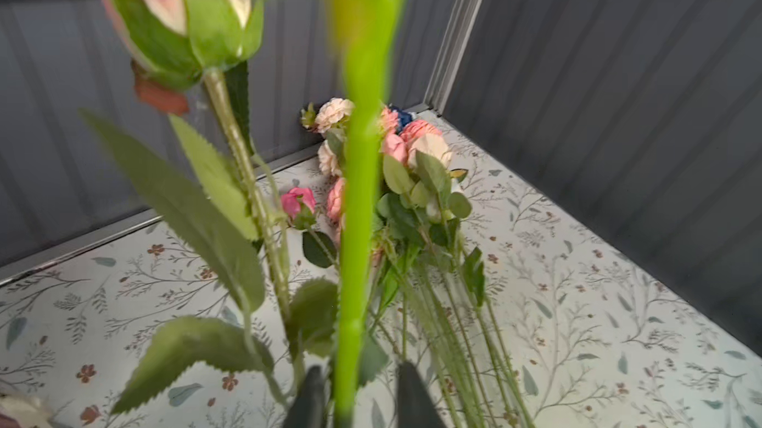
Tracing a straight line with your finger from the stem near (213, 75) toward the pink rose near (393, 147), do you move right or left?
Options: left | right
right

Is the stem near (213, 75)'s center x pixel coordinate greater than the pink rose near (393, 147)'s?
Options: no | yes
no

